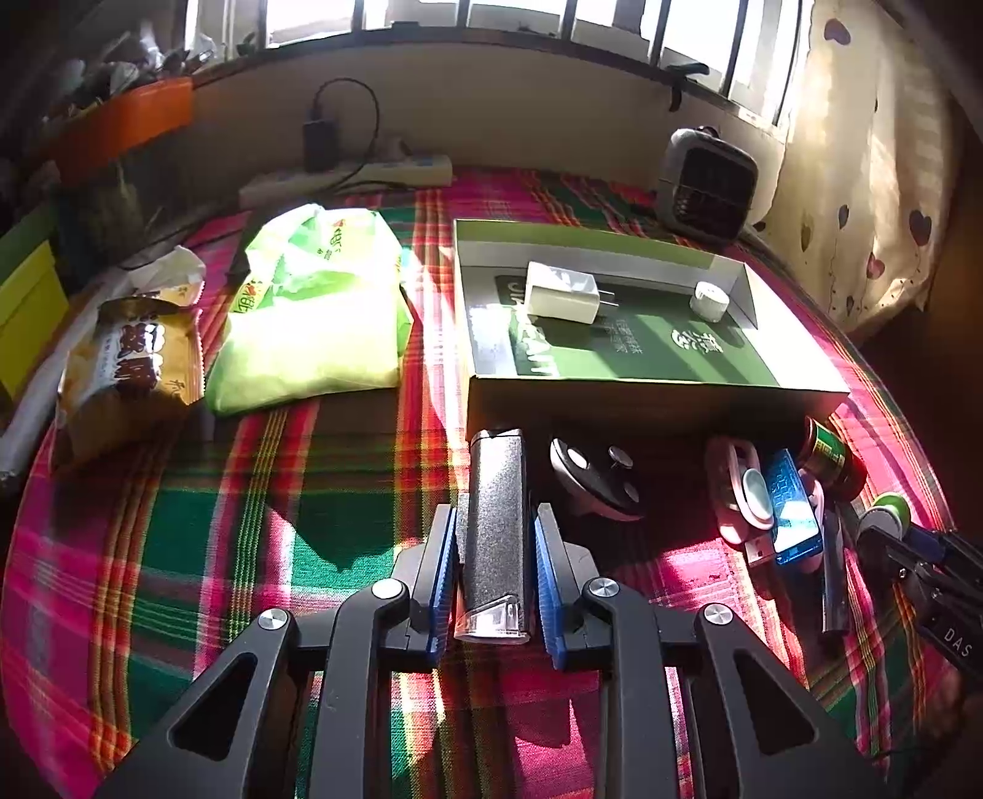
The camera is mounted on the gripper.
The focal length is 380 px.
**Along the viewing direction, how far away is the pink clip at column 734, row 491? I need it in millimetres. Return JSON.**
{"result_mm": 129}

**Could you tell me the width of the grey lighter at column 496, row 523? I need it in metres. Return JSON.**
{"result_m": 0.018}

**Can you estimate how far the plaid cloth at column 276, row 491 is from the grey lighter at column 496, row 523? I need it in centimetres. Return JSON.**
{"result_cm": 8.8}

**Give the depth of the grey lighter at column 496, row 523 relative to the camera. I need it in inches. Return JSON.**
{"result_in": 4.2}

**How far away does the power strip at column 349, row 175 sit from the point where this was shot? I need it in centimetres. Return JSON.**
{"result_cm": 33.4}

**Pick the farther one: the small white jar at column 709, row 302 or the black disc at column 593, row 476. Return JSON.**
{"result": "small white jar"}

